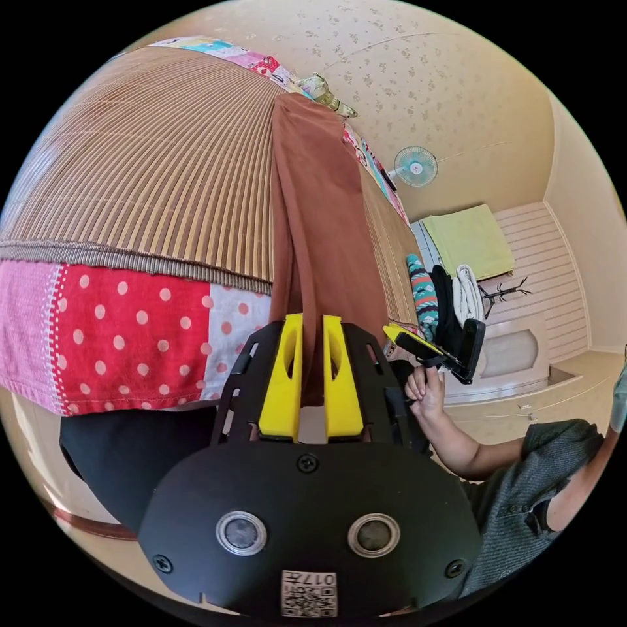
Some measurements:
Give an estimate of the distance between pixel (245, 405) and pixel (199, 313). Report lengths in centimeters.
Approx. 8.5 cm
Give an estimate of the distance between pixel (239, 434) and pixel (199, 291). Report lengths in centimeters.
Approx. 10.5 cm
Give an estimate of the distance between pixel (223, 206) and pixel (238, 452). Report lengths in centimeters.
Approx. 17.8 cm
